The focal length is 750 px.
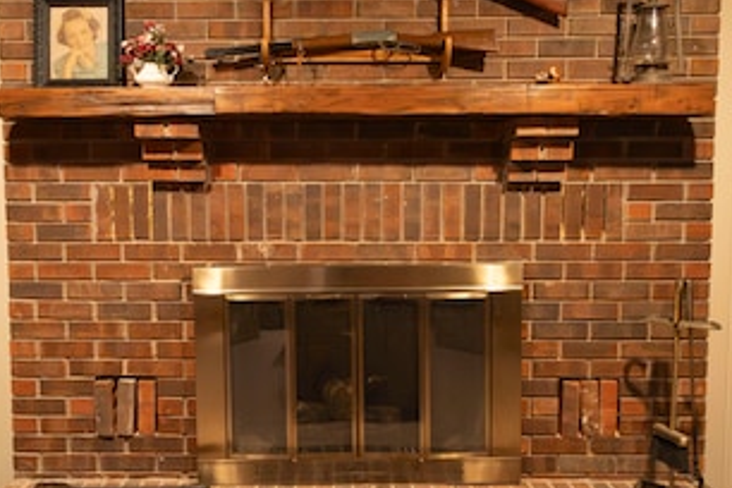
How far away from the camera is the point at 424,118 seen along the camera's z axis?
2470 millimetres

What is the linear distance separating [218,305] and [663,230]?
4.84ft

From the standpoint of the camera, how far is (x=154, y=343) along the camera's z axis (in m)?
2.50

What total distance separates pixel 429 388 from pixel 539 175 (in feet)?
2.55

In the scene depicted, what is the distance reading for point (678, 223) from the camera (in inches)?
99.2

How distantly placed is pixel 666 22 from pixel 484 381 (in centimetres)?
127

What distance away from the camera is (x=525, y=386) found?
2.54m

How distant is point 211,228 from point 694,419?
1.69 meters

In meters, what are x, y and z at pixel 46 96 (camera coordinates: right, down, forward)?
(-0.97, -0.45, 2.24)

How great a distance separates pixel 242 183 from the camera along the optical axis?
2.47 metres

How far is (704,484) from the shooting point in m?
2.52

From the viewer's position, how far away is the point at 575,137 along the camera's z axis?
96.1 inches

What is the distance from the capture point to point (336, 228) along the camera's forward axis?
98.0 inches

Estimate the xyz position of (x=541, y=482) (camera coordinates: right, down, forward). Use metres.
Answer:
(0.58, 0.78, 2.53)

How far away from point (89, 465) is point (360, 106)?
1.50m

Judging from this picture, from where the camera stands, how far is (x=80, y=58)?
2385mm

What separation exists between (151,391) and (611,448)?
5.06 feet

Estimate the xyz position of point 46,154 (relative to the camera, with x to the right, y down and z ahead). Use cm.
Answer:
(-106, -30, 245)
